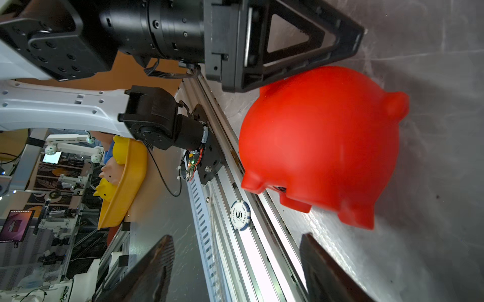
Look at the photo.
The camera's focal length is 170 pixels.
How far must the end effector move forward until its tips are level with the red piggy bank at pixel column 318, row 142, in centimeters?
Approx. 2.7 cm.

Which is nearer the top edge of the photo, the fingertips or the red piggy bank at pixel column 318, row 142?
The red piggy bank at pixel column 318, row 142.

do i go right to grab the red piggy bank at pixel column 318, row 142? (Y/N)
Y.

